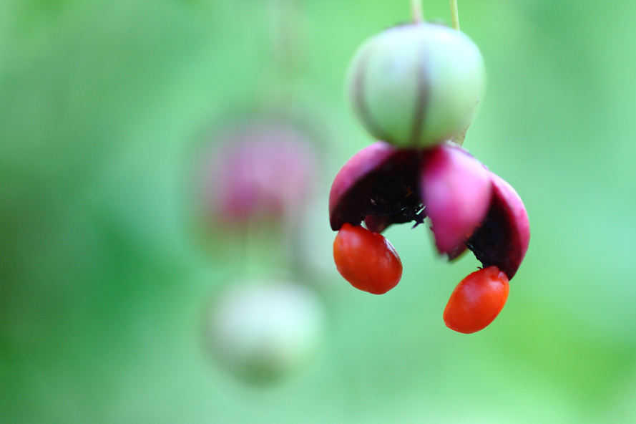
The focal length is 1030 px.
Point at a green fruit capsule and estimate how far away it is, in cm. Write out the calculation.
Pixel: (416, 84)
Opposite edges: (349, 99), (484, 68)
Span in pixels = sqrt((484 - 349)^2 + (99 - 68)^2) = 139 px
True span: about 1.1 cm
Distance from the camera = focal length * true span / span in pixels = 1030 * 1.1 / 139 = 8.2 cm
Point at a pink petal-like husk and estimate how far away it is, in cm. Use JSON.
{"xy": [455, 196], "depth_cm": 8.1}
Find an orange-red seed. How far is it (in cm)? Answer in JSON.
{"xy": [366, 260], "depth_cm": 8.6}
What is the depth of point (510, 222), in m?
0.086
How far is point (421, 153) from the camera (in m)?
0.085
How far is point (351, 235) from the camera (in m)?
0.087
